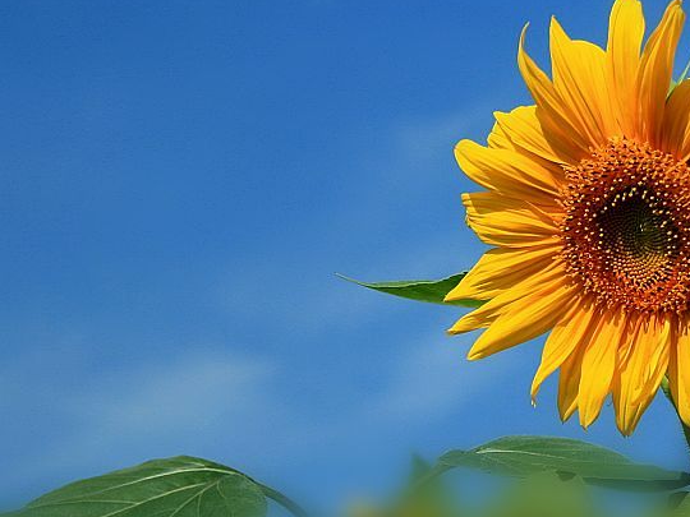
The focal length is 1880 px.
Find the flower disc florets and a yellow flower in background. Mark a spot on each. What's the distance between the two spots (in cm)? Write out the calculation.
Flower disc florets: pixel (640, 229), depth ≈ 76.4 cm
Yellow flower in background: pixel (649, 226), depth ≈ 75.9 cm
Offset across the image ≈ 0.3 cm
Depth offset = 76.4 − 75.9 = 0.5 cm
Total distance = √(offset across the image² + depth offset²) = √(0.3² + 0.5²) = 0.6 cm
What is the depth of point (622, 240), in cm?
76.4
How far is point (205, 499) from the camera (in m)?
0.627
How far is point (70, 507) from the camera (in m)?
0.593
